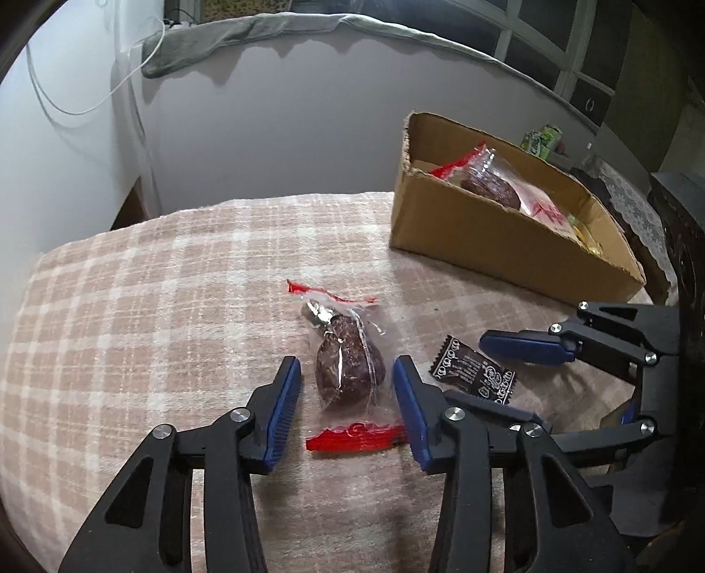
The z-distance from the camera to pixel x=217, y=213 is 19.0 centimeters.
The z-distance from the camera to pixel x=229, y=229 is 18.3 centimeters.
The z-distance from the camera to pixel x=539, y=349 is 11.9 centimeters.
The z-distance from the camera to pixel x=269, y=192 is 62.3 centimeters.
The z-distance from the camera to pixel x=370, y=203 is 22.2 centimeters.
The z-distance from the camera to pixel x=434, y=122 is 24.0 centimeters.
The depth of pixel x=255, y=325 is 14.3 centimeters.
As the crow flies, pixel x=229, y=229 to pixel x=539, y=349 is 21.6 centimeters.
